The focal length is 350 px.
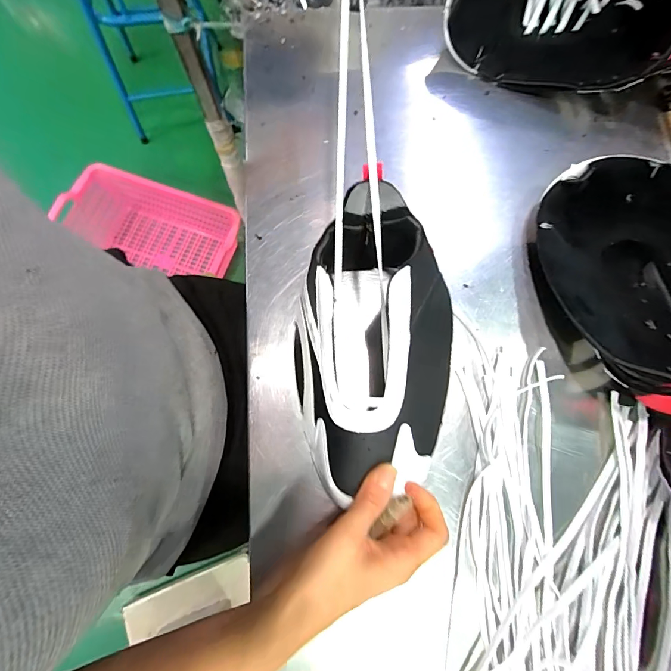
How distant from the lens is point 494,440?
32.0 centimetres

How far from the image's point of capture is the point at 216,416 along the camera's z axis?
0.389 metres

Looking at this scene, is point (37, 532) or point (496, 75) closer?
point (37, 532)

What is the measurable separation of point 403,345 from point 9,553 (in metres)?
0.238

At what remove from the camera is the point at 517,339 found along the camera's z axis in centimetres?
35.0

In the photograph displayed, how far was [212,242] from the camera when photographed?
1.257 metres

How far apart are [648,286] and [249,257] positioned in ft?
1.330

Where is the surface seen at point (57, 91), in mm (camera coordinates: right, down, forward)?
(-975, -855, 1241)

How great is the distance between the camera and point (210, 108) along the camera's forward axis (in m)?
0.663

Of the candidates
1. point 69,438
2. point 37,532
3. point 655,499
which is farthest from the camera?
point 655,499

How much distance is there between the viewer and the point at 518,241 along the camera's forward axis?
0.385m

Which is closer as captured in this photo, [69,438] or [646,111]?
[69,438]

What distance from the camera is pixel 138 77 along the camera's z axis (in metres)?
1.495

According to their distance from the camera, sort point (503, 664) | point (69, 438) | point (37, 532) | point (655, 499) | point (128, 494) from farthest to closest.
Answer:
1. point (655, 499)
2. point (503, 664)
3. point (128, 494)
4. point (69, 438)
5. point (37, 532)

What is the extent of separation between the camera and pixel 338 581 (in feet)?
0.742

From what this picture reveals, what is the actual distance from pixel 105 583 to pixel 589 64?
63.2 centimetres

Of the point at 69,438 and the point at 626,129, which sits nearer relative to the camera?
the point at 69,438

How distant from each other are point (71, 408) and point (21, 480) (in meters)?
0.035

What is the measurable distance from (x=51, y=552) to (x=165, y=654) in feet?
0.528

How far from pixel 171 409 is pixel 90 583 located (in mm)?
142

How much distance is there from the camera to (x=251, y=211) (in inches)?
14.76

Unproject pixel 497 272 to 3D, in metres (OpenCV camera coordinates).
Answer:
(0.169, -0.066, 0.370)

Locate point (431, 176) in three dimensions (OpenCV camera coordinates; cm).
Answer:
(10.9, -18.2, 40.4)
